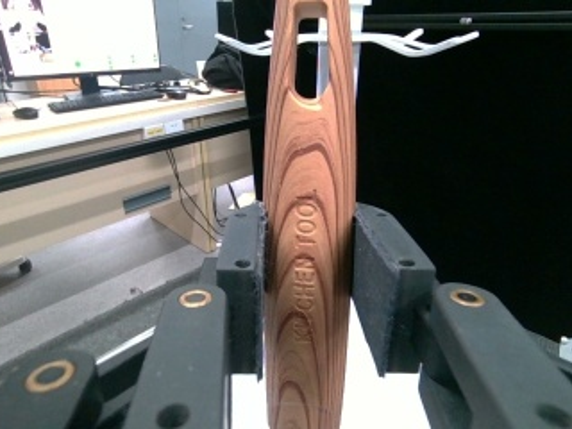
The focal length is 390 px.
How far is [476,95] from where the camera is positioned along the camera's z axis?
3.626 ft

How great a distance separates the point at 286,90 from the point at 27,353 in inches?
63.00

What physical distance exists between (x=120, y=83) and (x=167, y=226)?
0.756 meters

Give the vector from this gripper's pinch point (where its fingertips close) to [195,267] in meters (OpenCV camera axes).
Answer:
(-0.421, 0.235, 1.656)

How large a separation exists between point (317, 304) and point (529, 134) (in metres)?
1.166

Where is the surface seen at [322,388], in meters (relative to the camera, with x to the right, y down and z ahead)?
(0.010, 0.048, 0.108)

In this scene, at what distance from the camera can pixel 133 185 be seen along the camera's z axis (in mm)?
1489

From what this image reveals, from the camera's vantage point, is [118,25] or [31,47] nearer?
[31,47]

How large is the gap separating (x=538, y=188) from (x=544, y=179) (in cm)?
2.8

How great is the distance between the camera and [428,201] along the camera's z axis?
1.319 metres

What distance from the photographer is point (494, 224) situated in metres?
1.190

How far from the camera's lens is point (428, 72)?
3.852 ft

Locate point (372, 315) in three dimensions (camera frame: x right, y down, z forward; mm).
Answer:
(19, 23, 87)

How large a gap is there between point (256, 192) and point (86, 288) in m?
0.839

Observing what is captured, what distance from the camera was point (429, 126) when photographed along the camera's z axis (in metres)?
1.226

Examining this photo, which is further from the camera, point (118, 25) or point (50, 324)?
point (118, 25)

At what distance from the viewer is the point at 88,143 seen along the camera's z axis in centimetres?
128.8

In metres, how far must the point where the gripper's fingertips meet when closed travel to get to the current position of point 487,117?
1.170

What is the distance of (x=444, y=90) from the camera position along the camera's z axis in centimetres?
115.9

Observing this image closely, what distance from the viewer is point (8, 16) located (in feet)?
4.291

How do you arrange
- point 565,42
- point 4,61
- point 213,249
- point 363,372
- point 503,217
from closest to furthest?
point 363,372, point 565,42, point 503,217, point 4,61, point 213,249

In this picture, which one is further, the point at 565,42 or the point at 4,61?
the point at 4,61

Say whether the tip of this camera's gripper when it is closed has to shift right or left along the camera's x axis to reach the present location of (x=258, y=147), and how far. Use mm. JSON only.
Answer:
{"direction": "left", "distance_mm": 112}

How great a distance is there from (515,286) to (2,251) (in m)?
1.643

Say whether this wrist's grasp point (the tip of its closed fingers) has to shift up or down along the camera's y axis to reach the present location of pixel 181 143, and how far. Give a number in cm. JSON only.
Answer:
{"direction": "up", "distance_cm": 23.0}

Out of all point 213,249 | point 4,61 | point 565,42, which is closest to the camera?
point 565,42

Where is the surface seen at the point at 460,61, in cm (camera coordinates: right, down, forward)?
(48.6, -42.8, 110.5)
